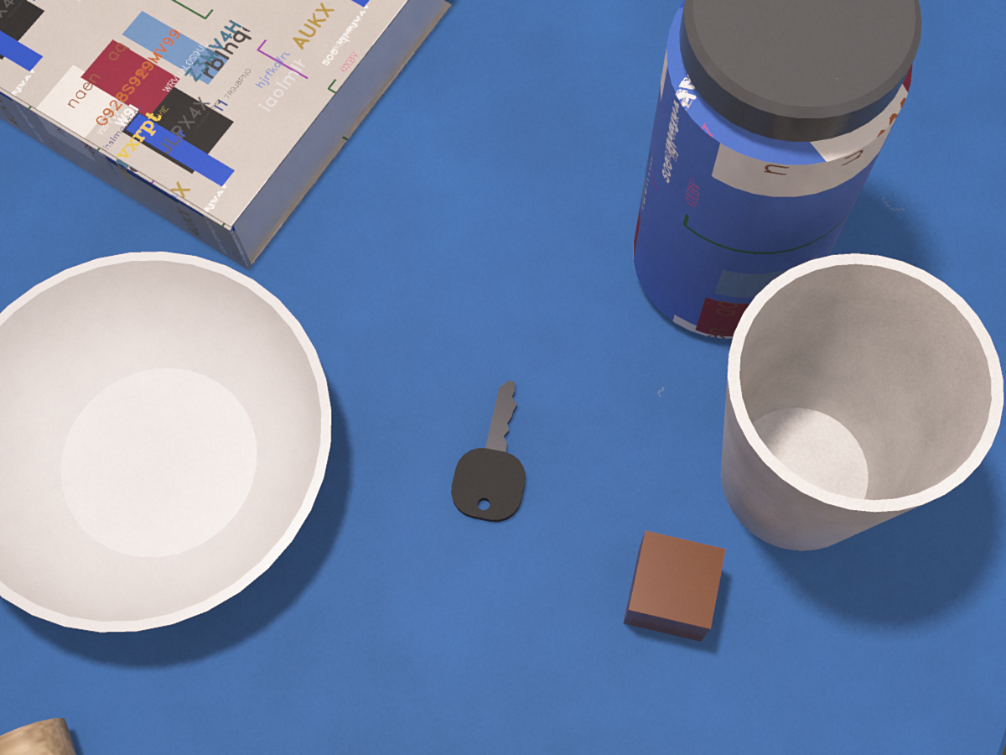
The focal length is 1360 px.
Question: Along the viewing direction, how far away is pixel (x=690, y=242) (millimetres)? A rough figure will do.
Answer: 395 millimeters or so.

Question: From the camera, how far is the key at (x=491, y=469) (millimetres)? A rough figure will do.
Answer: I'd say 438 millimeters.

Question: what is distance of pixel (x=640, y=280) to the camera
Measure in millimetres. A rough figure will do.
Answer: About 454 millimeters from the camera.

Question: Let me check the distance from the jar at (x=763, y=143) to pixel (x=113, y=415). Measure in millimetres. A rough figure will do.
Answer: They're about 232 millimeters apart.

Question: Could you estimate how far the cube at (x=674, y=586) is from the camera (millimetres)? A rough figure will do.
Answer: Close to 402 millimeters.

